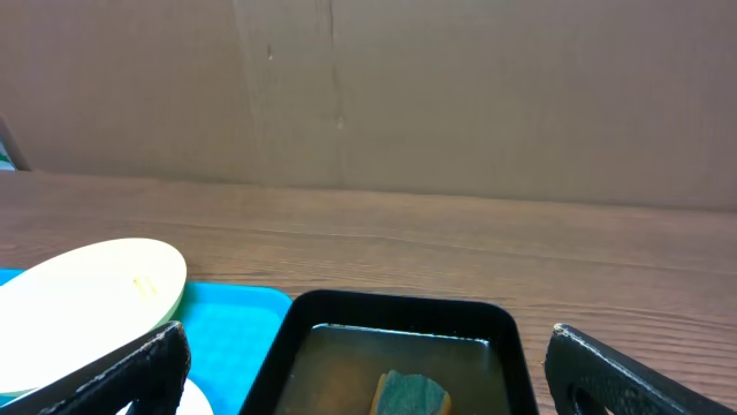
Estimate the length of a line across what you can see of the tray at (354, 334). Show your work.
True size: about 19.1 cm
Edge pixels: (268, 352), (522, 352)
Apparent size = 522 - 268 = 254 px
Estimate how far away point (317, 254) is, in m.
0.463
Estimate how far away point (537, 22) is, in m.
0.474
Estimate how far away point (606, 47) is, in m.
0.471
